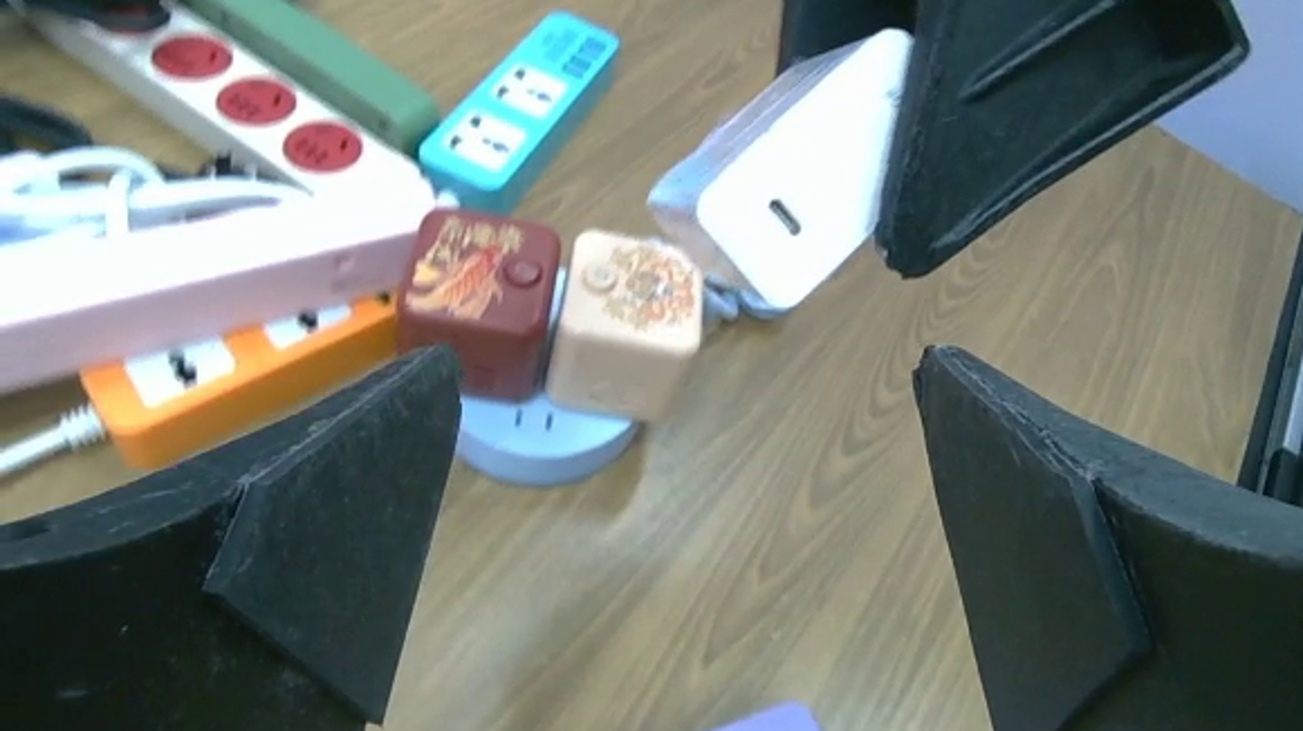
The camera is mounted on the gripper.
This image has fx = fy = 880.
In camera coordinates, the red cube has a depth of 33.3 cm.
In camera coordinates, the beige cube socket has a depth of 34.3 cm.
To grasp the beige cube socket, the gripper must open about 5.6 cm.
